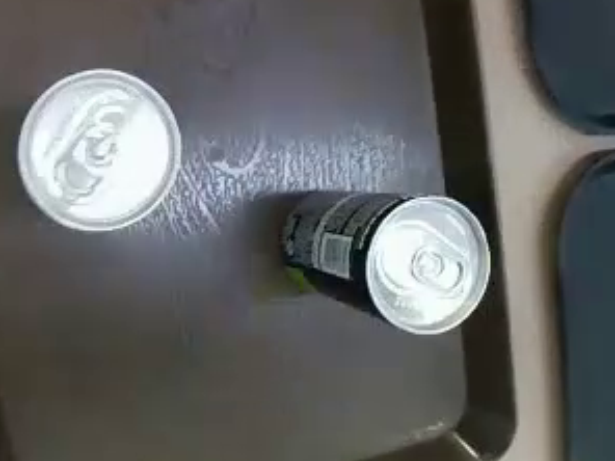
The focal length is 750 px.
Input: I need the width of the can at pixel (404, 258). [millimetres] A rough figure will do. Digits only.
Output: 47
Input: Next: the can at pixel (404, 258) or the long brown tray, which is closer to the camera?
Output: can
